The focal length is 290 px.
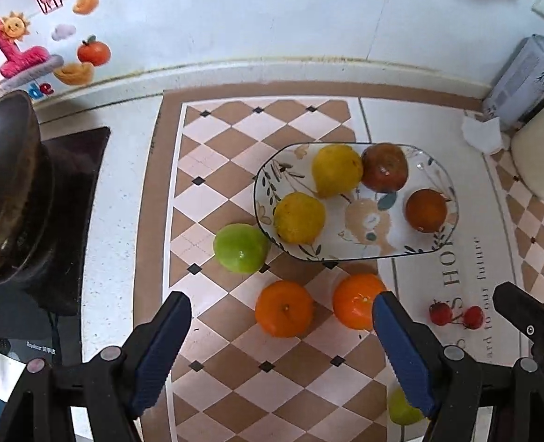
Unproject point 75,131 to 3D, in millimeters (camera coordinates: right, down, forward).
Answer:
(-365, -163, 419)

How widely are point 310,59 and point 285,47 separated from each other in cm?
4.7

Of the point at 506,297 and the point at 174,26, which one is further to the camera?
the point at 174,26

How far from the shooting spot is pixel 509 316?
11.1cm

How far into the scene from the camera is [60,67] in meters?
0.338

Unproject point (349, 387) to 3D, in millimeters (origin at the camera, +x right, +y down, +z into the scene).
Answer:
(91, 200, 293)

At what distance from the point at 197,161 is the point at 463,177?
0.414 metres

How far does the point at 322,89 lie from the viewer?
436 millimetres

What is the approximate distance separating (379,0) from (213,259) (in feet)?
1.374

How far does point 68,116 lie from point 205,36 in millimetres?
322

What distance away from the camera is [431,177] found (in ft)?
1.196

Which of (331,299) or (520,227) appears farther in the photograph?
(520,227)

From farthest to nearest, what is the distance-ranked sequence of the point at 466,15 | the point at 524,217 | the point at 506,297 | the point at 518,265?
1. the point at 524,217
2. the point at 518,265
3. the point at 466,15
4. the point at 506,297

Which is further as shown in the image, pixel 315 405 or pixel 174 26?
pixel 174 26

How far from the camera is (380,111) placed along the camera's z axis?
16.67 inches

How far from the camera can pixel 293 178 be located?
37.2 cm

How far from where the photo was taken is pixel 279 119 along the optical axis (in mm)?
415

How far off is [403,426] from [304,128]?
44.3 centimetres

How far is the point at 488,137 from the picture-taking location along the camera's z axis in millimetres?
390

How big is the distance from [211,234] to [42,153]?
284mm

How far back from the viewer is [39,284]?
0.324 meters

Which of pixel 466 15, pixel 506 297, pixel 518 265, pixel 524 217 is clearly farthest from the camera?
pixel 524 217

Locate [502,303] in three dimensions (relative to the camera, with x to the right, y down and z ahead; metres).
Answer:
(0.127, 0.047, 0.116)
